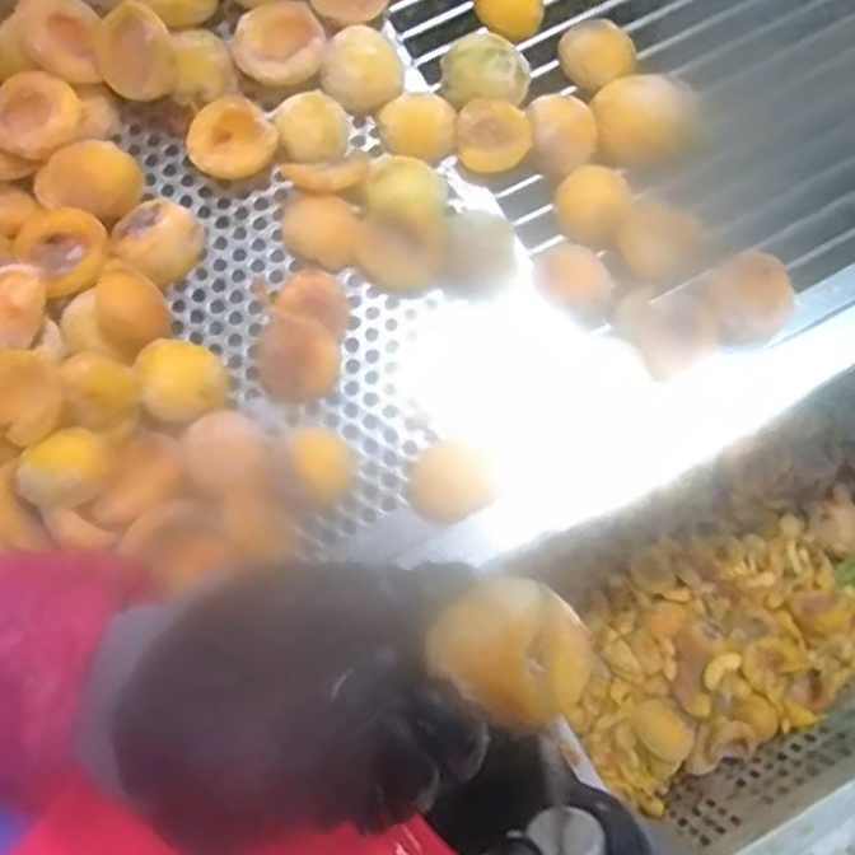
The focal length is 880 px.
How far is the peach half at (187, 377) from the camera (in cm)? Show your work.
Edge pixels: (137, 378), (229, 378)
Actual span ≈ 5.9 cm
Apparent span = 229 − 137 = 92 px
Depth = focal length × actual span / apparent span = 880 × 5.9 / 92 = 56.4 cm
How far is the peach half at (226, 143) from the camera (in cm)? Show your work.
Edge pixels: (185, 138), (278, 138)
Actual span ≈ 6.4 cm
Apparent span = 278 − 185 = 93 px
Depth = focal length × actual span / apparent span = 880 × 6.4 / 93 = 60.6 cm
